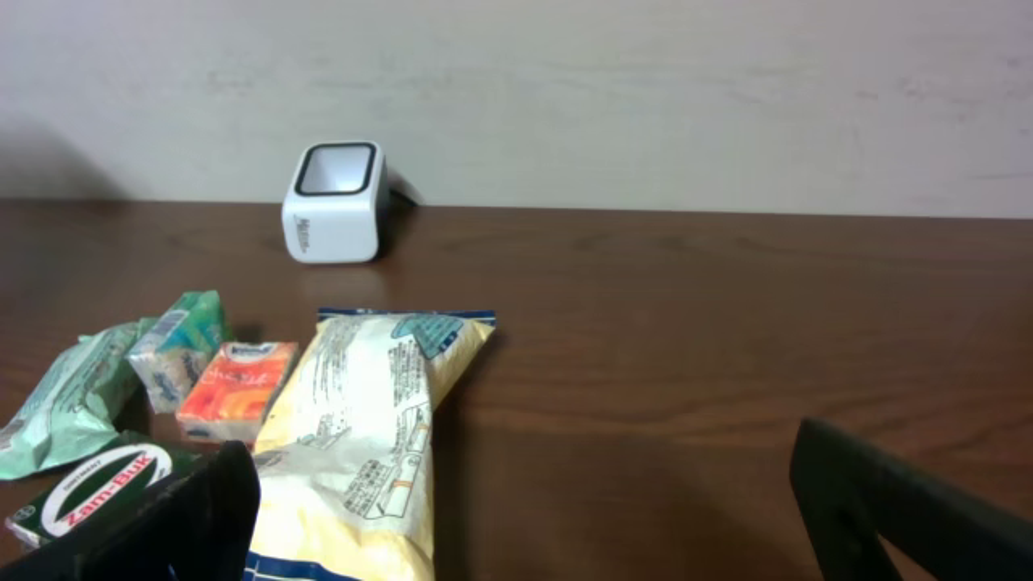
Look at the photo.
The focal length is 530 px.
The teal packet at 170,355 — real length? 68 mm.
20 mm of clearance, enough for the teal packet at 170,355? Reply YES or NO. NO.
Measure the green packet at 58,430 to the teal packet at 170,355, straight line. 65 mm.
